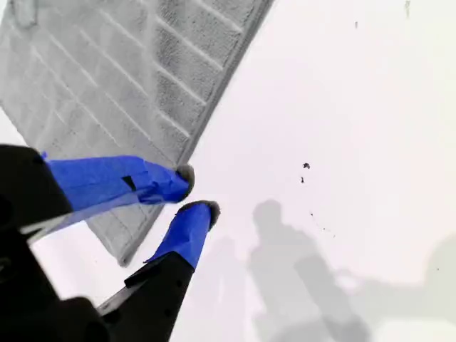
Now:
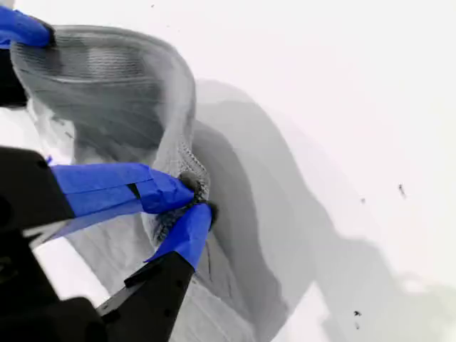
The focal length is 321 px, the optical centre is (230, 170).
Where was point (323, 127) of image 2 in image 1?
out of view
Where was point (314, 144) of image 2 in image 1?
out of view
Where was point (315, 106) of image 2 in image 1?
out of view
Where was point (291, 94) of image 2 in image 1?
out of view
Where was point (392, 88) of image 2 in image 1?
out of view
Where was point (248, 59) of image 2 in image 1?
out of view
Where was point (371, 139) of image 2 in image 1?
out of view
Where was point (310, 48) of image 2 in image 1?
out of view
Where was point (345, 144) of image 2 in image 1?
out of view
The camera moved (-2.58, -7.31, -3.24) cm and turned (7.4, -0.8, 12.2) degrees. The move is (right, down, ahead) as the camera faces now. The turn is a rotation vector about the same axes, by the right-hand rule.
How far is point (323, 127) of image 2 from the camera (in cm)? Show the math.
Same point in image 1: out of view, so can't triangulate
Depth ≈ 21.8 cm
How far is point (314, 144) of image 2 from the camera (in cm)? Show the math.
Same point in image 1: out of view, so can't triangulate
Depth ≈ 22.2 cm
